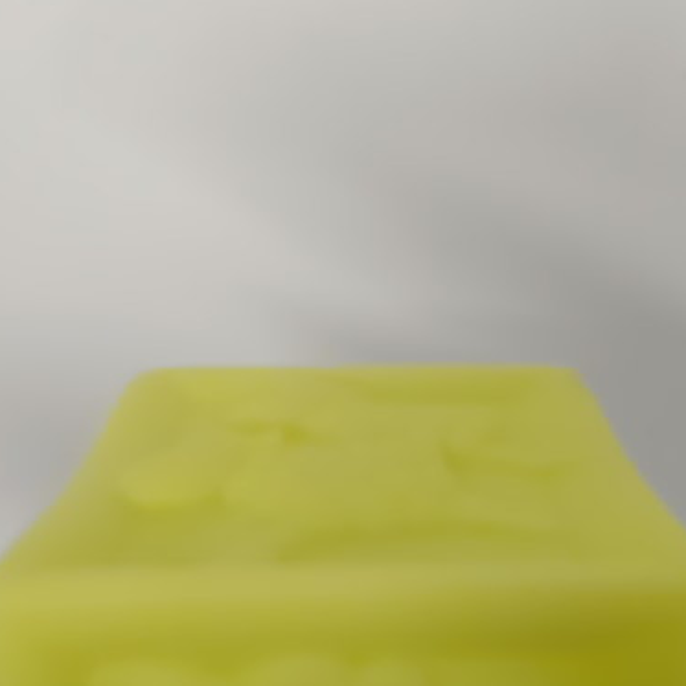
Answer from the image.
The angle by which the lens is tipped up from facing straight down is 16 deg.
